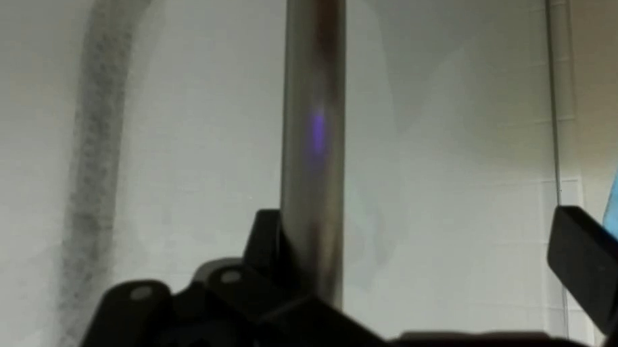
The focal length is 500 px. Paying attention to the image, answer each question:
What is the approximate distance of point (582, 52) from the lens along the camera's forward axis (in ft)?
2.626

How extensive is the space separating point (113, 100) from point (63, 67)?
25mm

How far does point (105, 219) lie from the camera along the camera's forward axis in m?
0.211

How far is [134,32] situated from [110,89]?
26 mm

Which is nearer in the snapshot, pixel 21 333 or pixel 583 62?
pixel 21 333

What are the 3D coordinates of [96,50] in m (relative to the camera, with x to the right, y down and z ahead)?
(-0.086, -0.050, 0.204)

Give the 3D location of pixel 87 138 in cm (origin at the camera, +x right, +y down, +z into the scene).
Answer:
(-9.0, -1.4, 20.5)

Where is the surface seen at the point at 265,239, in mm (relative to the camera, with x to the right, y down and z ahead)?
(-12, 18, 134)

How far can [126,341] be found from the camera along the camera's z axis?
92 mm

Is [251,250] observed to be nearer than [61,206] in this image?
Yes

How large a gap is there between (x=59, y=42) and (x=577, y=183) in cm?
80.1

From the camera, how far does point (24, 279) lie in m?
0.188

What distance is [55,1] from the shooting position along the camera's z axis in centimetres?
18.7

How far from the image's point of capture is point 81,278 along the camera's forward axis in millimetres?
205

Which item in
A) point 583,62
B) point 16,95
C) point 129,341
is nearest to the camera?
point 129,341

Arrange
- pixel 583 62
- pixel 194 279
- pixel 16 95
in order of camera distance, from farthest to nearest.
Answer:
pixel 583 62, pixel 16 95, pixel 194 279

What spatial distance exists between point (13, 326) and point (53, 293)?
17mm

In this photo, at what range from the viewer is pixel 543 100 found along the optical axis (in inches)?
32.64

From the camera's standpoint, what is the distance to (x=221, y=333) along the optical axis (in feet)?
0.375

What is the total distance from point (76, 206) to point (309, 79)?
11.6 cm

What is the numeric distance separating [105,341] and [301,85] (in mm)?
87

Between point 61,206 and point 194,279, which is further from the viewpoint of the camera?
point 61,206

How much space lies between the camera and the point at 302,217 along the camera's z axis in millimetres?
141
